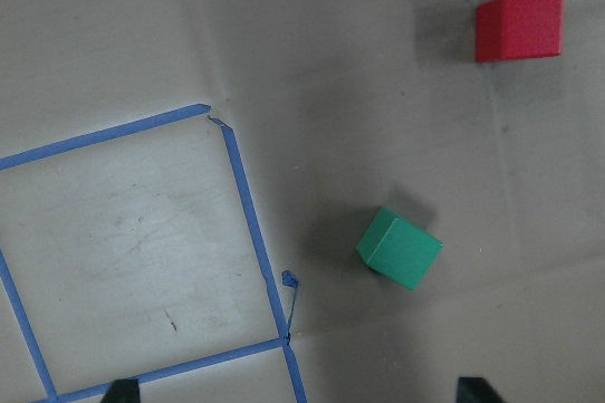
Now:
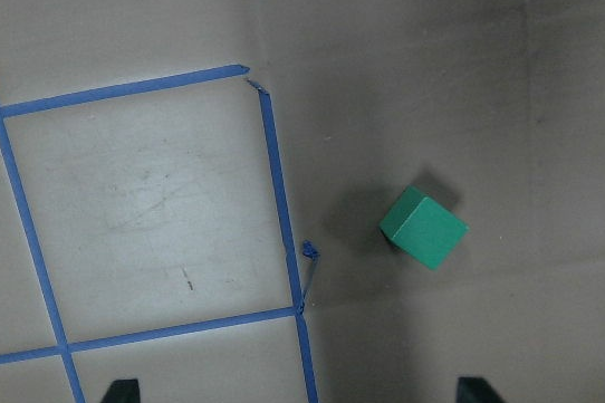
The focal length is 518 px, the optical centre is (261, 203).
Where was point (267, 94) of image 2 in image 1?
[230, 130]
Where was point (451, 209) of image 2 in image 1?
[424, 227]
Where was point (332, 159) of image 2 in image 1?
[301, 187]
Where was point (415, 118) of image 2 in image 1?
[380, 140]
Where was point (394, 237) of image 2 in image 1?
[370, 260]
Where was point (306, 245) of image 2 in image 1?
[285, 275]
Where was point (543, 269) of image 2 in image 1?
[527, 277]
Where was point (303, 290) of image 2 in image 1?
[287, 320]
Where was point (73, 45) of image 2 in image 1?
[34, 101]
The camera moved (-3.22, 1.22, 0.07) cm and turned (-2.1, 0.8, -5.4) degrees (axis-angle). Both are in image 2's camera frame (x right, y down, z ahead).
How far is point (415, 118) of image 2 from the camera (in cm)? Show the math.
Same point in image 1: (380, 140)
Lens distortion: small
Without the rotation = (380, 140) rotated by (2.1, -0.8, 5.4) degrees = (379, 132)
Disparity in x = 379 - 415 = -36 px
Pixels from centre = 379 - 261 = 118 px
Depth = (focal length * move right - pixels from centre * move ahead) / disparity = (518 * (-3.22) - 118 * 0.07) / (-36) = (-1667.96 - 8.26) / (-36) = -1676.22 / (-36) = 46.6 cm
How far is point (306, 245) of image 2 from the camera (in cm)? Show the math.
Same point in image 1: (285, 275)
Lens distortion: small
Without the rotation = (285, 275) rotated by (2.1, -0.8, 5.4) degrees = (272, 257)
Disparity in x = 272 - 306 = -34 px
Pixels from centre = 272 - 261 = 11 px
Depth = (focal length * move right - pixels from centre * move ahead) / disparity = (518 * (-3.22) - 11 * 0.07) / (-34) = (-1667.96 - 0.77) / (-34) = -1668.73 / (-34) = 49.1 cm
